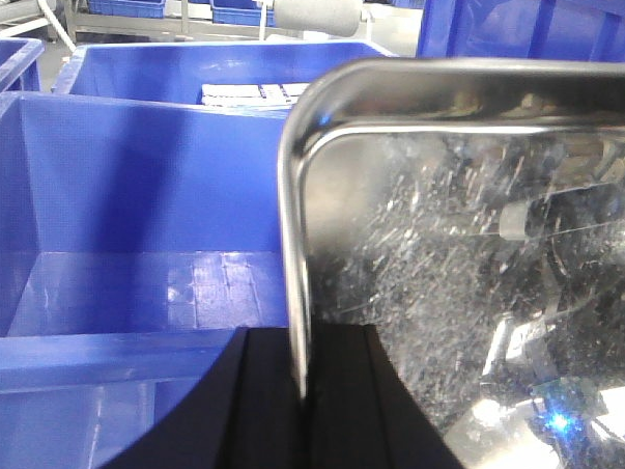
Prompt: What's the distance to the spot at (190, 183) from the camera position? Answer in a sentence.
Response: Relative to the camera, the spot at (190, 183) sits at a depth of 21.0 inches.

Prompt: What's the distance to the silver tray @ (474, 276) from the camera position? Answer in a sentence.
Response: Relative to the camera, the silver tray @ (474, 276) sits at a depth of 7.2 inches.

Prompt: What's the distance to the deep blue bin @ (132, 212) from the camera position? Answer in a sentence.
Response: Relative to the camera, the deep blue bin @ (132, 212) sits at a depth of 21.0 inches.

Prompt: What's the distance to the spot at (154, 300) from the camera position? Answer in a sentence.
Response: Relative to the camera, the spot at (154, 300) sits at a depth of 20.1 inches.

